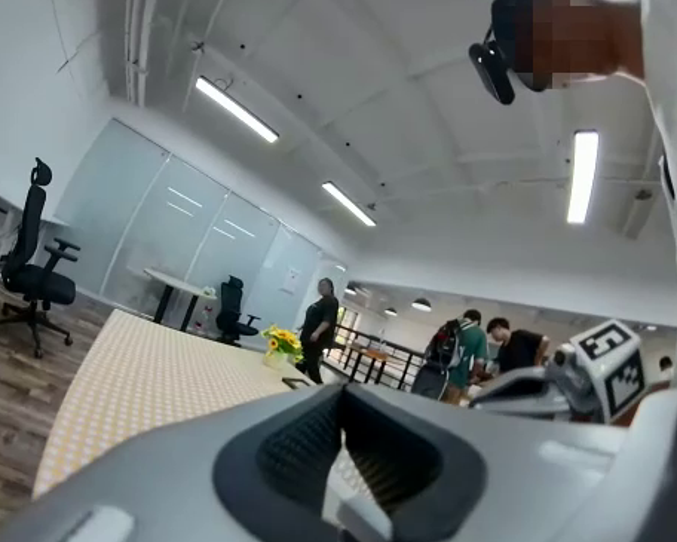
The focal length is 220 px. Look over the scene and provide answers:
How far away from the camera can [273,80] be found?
250.8 cm

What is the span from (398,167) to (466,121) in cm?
139.9

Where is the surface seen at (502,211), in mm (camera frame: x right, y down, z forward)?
(3007, -1093, 3521)

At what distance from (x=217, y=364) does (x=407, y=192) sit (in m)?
4.22

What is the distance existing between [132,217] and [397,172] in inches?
164.80

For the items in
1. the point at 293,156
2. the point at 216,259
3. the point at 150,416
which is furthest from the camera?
the point at 293,156

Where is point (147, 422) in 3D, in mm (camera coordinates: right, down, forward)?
(-329, 263, 270)

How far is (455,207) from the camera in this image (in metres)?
3.99

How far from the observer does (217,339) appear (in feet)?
10.51

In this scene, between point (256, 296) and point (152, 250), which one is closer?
point (152, 250)

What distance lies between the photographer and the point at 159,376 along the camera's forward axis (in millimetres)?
427

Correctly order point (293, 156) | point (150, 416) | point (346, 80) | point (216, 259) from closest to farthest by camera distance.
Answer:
point (150, 416)
point (346, 80)
point (216, 259)
point (293, 156)

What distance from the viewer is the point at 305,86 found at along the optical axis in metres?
2.57

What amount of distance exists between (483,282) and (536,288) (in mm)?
876

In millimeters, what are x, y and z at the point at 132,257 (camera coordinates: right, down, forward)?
(-2849, -191, 2452)

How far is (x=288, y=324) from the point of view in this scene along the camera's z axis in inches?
164.80

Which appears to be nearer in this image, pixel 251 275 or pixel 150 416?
pixel 150 416

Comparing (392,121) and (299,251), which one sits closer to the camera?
(392,121)

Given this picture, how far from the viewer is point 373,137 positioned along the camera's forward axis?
311.5 cm

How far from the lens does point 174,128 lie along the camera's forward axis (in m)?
2.60

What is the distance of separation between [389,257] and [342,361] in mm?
2477

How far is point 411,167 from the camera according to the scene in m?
3.43

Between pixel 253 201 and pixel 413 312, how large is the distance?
4934 millimetres
